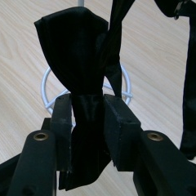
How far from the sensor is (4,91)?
0.258 metres

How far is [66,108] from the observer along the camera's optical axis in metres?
0.088

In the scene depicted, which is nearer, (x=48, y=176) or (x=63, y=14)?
(x=48, y=176)

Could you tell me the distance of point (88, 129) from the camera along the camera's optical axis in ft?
0.316

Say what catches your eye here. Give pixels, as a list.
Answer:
- black bow tie [78, 68]

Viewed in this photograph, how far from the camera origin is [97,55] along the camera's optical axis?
0.098 metres

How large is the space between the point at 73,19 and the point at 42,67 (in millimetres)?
208

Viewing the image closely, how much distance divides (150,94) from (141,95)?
1.4cm

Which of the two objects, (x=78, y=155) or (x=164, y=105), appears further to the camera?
(x=164, y=105)

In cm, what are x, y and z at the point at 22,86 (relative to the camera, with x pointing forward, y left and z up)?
(26.5, 11.9, 1.9)

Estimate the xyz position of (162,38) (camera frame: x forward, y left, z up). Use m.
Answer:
(0.330, -0.110, 0.104)

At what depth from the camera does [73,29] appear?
0.302 feet

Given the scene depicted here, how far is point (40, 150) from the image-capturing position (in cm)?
6.0

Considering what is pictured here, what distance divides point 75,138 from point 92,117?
15mm

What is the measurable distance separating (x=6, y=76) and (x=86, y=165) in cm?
23.3

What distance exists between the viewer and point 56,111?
0.084 metres

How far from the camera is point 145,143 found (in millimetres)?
70

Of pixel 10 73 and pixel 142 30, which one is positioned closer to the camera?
pixel 10 73
